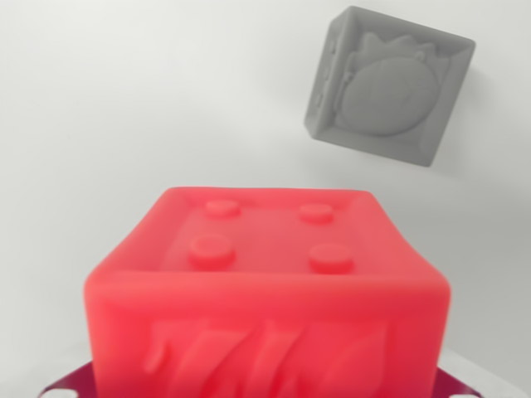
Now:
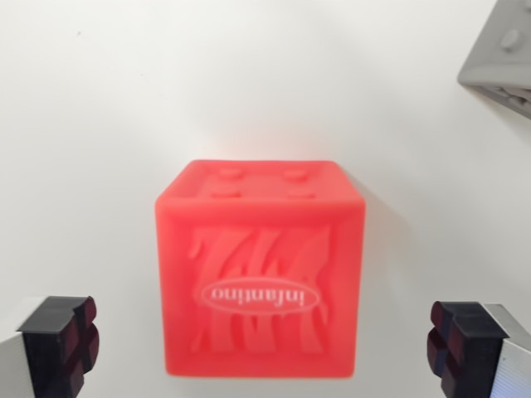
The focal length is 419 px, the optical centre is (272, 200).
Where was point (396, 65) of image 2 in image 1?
[263, 122]
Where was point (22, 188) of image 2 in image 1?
[49, 239]
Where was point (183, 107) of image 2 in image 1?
[137, 171]
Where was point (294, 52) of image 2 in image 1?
[197, 126]
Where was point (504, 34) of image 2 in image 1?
[315, 97]
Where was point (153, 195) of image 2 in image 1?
[131, 229]
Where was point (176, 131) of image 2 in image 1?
[136, 187]
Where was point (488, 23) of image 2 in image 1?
[313, 87]
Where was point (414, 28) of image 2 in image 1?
[268, 98]
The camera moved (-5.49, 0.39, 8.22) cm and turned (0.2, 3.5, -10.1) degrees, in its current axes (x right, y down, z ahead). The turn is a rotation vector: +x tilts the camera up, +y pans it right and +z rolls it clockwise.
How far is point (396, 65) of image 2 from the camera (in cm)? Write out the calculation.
Match in image 1: (263, 122)
Lens distortion: small
With the camera's turn undone = (263, 122) rotated by (-0.2, -3.5, 10.1) degrees = (251, 121)
Parallax in x = 251 - 396 = -145 px
Pixels from centre = 251 - 272 = -21 px
Depth = (focal length * move right - pixels from centre * move ahead) / parallax = (419 * (-5.49) - (-21) * 8.22) / (-145) = (-2300.31 - (-172.62)) / (-145) = -2127.69 / (-145) = 14.7 cm
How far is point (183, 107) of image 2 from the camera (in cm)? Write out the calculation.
Match in image 1: (137, 171)
Lens distortion: small
With the camera's turn undone = (137, 171) rotated by (-0.2, -3.5, 10.1) degrees = (116, 146)
Parallax in x = 116 - 183 = -67 px
Pixels from centre = 116 - 272 = -156 px
Depth = (focal length * move right - pixels from centre * move ahead) / parallax = (419 * (-5.49) - (-156) * 8.22) / (-67) = (-2300.31 - (-1282.32)) / (-67) = -1017.99 / (-67) = 15.2 cm
